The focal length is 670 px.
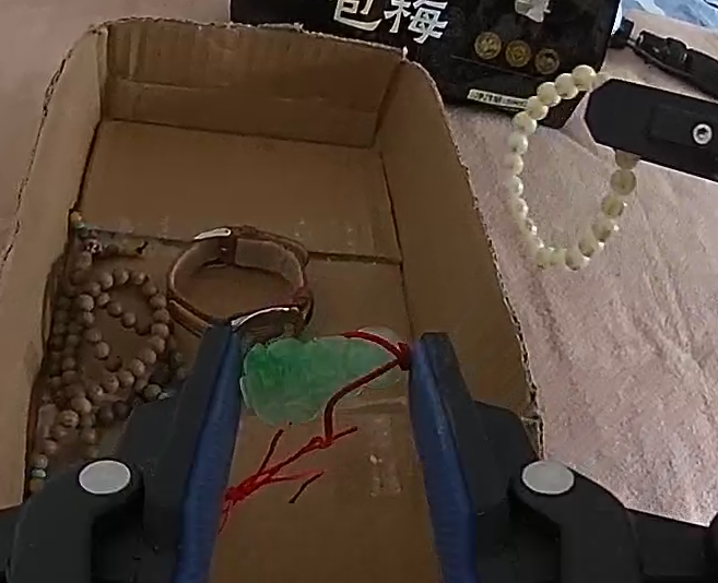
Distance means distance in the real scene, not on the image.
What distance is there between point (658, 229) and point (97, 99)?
34.0 centimetres

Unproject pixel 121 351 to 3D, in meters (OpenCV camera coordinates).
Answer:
(-0.089, 0.025, 0.246)

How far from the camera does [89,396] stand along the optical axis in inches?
8.87

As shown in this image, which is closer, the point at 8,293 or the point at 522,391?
the point at 8,293

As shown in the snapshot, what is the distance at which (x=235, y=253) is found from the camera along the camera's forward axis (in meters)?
0.29

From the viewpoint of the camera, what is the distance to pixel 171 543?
7.5 cm

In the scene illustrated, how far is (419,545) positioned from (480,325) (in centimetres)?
8.8

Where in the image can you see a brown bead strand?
[98, 343]

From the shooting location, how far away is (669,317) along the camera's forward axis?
14.00 inches

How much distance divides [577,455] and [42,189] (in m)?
0.25

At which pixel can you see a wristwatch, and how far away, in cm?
(235,272), 29.4 cm

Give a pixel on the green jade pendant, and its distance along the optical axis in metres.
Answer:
[303,381], 0.123 metres

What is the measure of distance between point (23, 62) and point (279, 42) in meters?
0.16

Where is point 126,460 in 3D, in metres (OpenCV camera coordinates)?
(-0.031, 0.024, 0.086)

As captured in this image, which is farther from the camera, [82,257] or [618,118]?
[82,257]

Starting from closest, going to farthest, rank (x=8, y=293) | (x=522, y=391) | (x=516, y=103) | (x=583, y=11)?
(x=8, y=293), (x=522, y=391), (x=583, y=11), (x=516, y=103)

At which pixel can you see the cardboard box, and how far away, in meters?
[459, 189], 0.284 meters

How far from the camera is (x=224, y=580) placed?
0.711 ft

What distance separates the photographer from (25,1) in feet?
1.22

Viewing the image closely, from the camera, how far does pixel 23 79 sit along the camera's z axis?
33.3 centimetres

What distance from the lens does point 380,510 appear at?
9.72 inches
